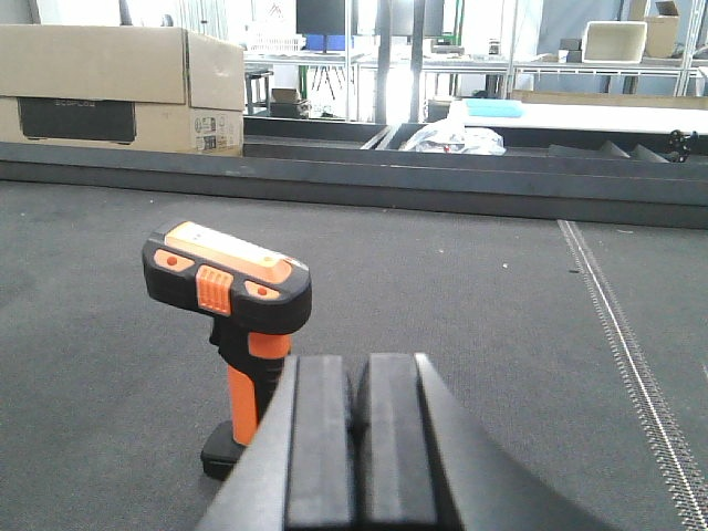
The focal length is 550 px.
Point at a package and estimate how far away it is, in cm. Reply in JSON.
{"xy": [126, 87], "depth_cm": 102.4}
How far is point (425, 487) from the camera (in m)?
0.083
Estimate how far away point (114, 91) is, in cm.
102.9
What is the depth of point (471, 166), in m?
1.170
